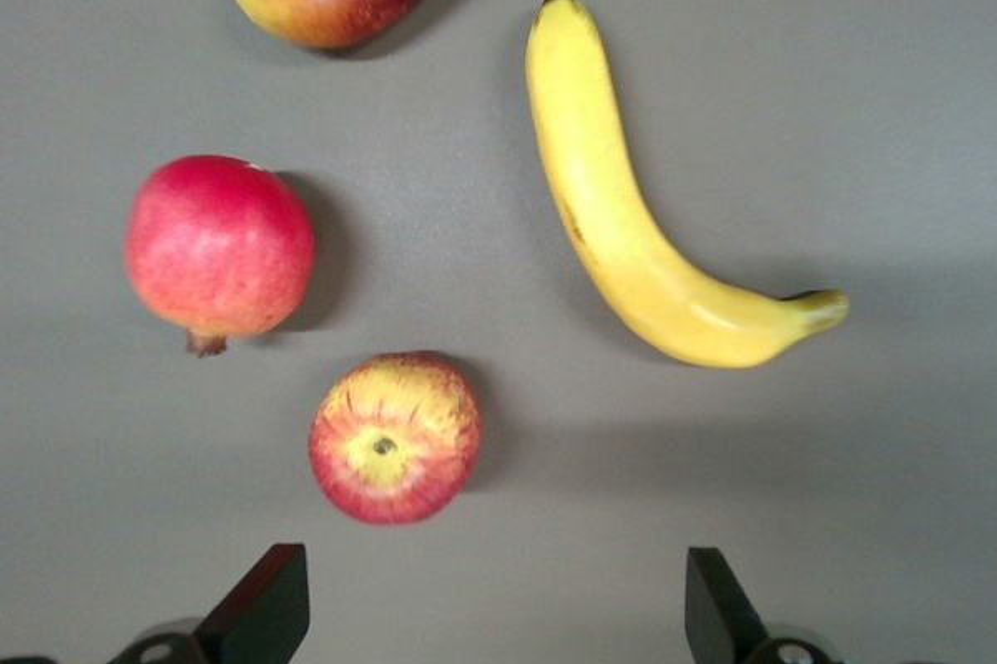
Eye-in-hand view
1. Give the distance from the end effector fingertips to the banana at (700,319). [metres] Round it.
Approximately 0.15 metres.
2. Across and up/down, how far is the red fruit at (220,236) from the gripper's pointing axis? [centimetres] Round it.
Move the gripper 11 centimetres left and 9 centimetres up.
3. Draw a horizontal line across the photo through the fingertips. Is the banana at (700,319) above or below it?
The banana at (700,319) appears above the fingertips in the photo.
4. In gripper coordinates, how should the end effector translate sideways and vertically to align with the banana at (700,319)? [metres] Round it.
In the gripper frame, pointing the fingers straight at the banana at (700,319) calls for a shift of 0.08 metres right and 0.06 metres up.
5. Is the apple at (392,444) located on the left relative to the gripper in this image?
yes
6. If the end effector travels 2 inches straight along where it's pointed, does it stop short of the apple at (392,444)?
yes
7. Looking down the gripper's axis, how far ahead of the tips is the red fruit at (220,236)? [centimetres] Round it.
That'd be 10 centimetres.
